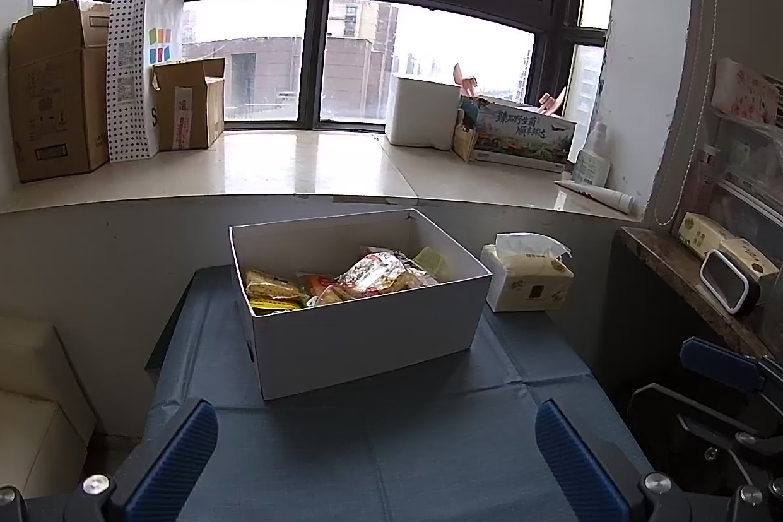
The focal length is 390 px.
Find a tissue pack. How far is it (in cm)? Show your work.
Pixel: (531, 276)
Edge pixels: (525, 233), (528, 310)
Span in pixels = √((528 - 525)² + (310 - 233)²) = 77 px
Physical span ≈ 12.5 cm
Distance = focal length · physical span / span in pixels = 390 · 12.5 / 77 = 63.3 cm
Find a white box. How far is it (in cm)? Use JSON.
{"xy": [300, 351], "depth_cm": 39.4}
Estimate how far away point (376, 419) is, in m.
0.413
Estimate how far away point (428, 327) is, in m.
0.463
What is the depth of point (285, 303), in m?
0.483
